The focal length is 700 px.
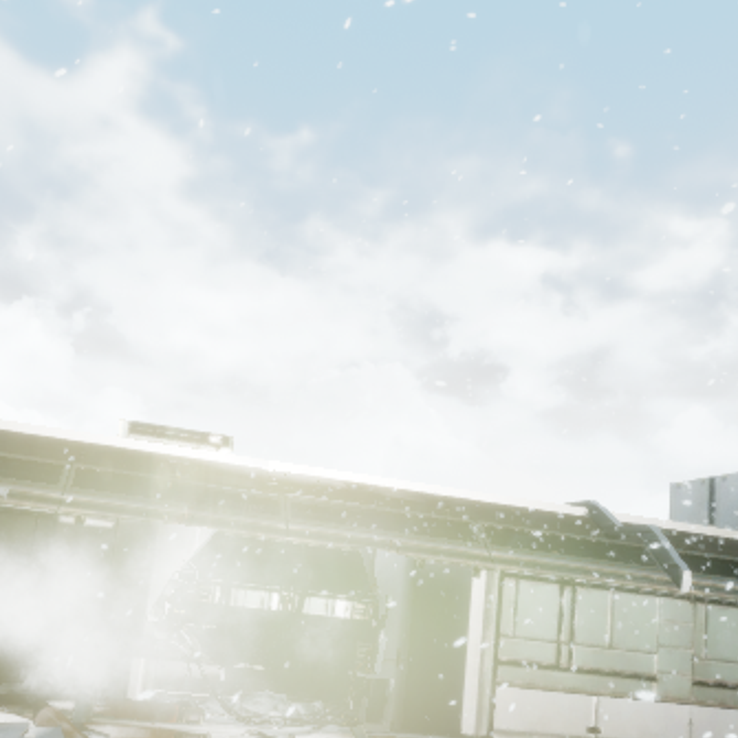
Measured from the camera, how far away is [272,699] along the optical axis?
10.5 meters

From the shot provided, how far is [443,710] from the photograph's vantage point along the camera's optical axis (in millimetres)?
10763

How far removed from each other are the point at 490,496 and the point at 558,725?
5.20 m

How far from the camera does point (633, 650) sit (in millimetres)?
11964

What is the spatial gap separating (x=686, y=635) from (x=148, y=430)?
11.6 metres

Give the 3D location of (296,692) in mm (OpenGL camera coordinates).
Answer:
(-1729, -7803, -15676)

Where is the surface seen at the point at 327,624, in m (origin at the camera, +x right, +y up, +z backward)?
(-1.18, -7.16, -18.57)

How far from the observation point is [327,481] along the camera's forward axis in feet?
45.8

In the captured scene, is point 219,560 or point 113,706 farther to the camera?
point 219,560

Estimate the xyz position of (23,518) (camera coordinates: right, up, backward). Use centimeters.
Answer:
(-502, -219, -942)

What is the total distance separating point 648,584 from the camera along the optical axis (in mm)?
12813

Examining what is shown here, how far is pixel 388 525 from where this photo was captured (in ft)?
55.3

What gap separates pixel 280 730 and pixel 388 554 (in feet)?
10.0

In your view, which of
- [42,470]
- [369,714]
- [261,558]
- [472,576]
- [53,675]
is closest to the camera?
[53,675]

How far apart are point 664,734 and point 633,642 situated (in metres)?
1.61

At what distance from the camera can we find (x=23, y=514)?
944 centimetres

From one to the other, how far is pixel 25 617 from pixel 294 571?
33.3ft

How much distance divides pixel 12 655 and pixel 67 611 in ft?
3.16

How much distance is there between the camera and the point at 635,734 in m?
11.5

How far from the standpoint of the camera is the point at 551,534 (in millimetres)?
13355

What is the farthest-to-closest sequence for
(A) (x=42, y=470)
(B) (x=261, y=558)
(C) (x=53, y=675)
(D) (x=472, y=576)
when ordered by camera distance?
1. (B) (x=261, y=558)
2. (A) (x=42, y=470)
3. (D) (x=472, y=576)
4. (C) (x=53, y=675)

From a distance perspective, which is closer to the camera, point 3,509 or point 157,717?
point 157,717

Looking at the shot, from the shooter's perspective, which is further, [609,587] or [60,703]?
[609,587]
